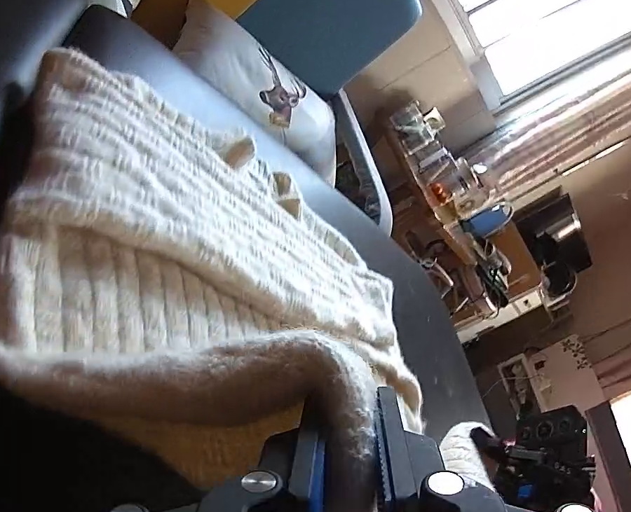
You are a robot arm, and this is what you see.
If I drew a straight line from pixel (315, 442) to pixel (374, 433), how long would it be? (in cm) 1.7 centimetres
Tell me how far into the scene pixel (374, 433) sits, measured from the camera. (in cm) 10.2 centimetres
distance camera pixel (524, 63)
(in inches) 62.4 inches
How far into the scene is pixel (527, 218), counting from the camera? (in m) 2.442 metres
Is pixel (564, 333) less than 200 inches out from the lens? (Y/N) Y
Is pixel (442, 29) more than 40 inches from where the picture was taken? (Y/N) Y
